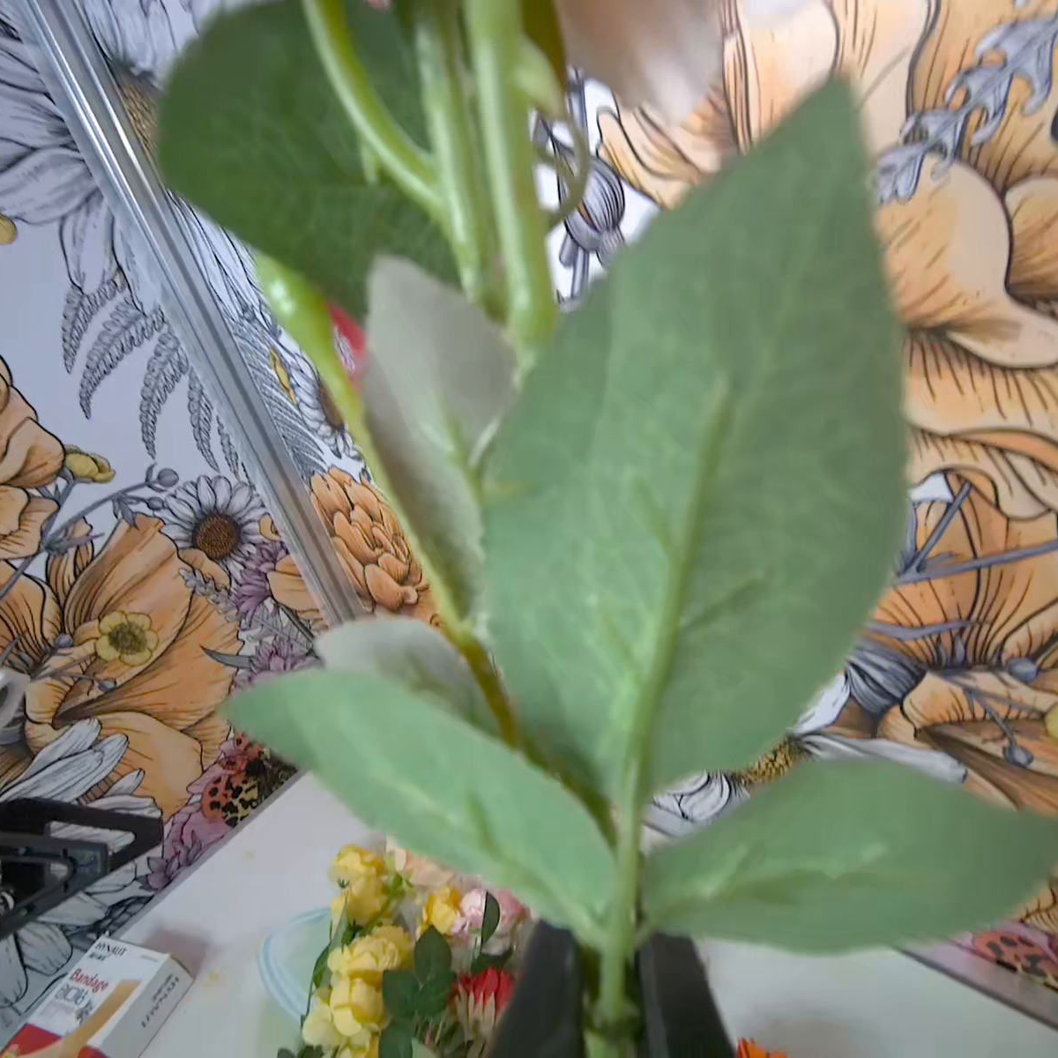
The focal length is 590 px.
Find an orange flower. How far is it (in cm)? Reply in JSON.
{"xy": [115, 629], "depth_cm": 65.1}
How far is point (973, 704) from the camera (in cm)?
37.9
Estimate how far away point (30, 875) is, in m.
0.286
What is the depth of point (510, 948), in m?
0.512
